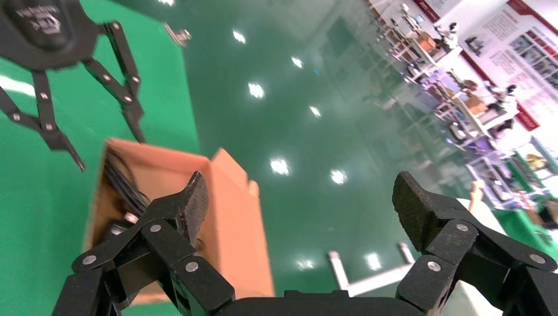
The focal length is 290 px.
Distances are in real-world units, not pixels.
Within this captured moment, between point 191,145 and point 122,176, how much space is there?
17.5 cm

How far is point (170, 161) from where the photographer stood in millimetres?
538

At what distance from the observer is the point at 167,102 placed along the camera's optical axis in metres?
0.647

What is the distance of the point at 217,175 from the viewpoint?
1.854 feet

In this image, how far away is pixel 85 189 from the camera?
1.428 feet

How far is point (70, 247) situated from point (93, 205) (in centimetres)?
6.7

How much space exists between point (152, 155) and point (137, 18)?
448 mm

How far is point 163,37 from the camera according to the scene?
0.771m

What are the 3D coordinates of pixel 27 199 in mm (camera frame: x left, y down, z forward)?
(341, 52, 383)

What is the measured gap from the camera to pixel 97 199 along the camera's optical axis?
439mm

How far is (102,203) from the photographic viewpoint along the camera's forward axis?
442mm

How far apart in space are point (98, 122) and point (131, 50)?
0.248 m

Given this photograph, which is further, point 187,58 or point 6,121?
point 187,58

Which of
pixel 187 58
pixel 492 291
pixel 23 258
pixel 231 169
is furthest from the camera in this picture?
pixel 187 58

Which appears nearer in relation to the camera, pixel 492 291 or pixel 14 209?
pixel 492 291

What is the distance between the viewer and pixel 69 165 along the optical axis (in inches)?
17.30

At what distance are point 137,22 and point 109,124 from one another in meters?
0.358

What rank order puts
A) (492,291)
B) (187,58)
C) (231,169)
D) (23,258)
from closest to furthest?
(492,291) → (23,258) → (231,169) → (187,58)

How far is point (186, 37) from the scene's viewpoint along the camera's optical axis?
85.9 cm

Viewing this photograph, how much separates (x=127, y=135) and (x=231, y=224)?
25.3cm

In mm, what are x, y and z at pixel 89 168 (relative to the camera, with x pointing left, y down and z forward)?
(307, 11, 458)

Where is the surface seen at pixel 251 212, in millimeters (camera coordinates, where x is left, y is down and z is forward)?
(61, 109, 604)

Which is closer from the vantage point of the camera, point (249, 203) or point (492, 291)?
point (492, 291)
